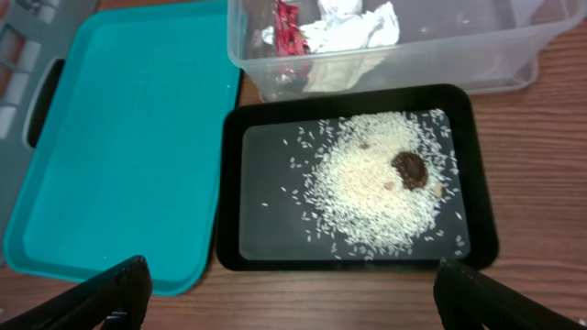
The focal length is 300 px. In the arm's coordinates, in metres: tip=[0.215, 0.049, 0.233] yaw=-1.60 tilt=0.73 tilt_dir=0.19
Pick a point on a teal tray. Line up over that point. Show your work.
Teal tray: at (119, 196)
Going straight down, the gripper lands at: (333, 257)
Gap right in the image ≈ -0.282 m
Gap up in the image ≈ 0.073 m
Image right, in the arm's axes = (cos(yaw), sin(yaw)) = (cos(-1.60), sin(-1.60)) = (-0.029, -1.000)
Image up, in the arm's axes = (-sin(yaw), cos(yaw)) = (1.000, -0.029)
Move = gap right × image right + gap up × image up = -0.282 × (-0.029, -1.000) + 0.073 × (1.000, -0.029) = (0.081, 0.280) m
Target = tip + move = (0.215, 0.049) + (0.081, 0.280) = (0.296, 0.329) m
Distance to move = √(0.081² + 0.280²) = 0.291 m
Lined up before the move (within 0.02 m)? 0.291 ≥ 0.02, so no
